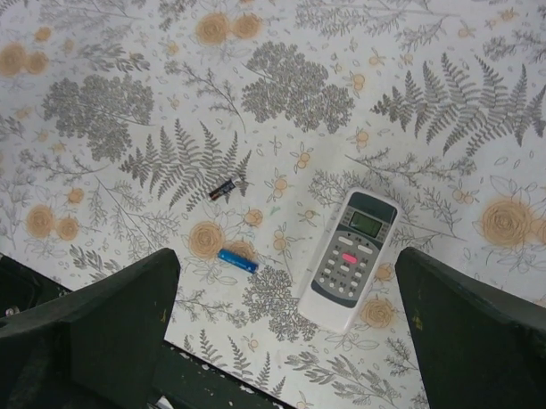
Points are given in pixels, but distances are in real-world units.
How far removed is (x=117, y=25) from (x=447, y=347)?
51.0 centimetres

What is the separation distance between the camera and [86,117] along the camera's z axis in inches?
18.49

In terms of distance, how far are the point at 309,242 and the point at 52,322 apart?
12.33 inches

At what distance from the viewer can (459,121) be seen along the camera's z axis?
0.359 meters

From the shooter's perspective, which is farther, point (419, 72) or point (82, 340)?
point (419, 72)

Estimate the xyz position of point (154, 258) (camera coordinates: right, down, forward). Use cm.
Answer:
(-3.9, 1.8, 13.0)

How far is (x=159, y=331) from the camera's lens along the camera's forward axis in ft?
0.424

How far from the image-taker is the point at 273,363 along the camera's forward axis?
376 millimetres

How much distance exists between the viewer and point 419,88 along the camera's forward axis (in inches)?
14.65

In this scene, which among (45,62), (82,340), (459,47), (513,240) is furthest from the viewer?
(45,62)

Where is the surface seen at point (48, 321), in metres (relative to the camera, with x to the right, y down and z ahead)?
(-0.045, 0.024, 0.079)

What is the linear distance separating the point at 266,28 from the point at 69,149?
0.892ft

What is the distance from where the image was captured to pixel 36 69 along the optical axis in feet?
1.638

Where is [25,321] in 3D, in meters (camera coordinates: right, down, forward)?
(-0.051, 0.024, 0.081)

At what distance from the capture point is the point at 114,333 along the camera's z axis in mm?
97

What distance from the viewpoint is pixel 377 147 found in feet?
1.232

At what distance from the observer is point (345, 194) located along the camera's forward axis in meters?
0.378

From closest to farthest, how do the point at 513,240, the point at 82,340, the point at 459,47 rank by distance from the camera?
the point at 82,340 < the point at 513,240 < the point at 459,47

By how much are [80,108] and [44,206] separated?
0.411 feet

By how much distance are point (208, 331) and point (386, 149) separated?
257mm

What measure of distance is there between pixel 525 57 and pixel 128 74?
0.423m
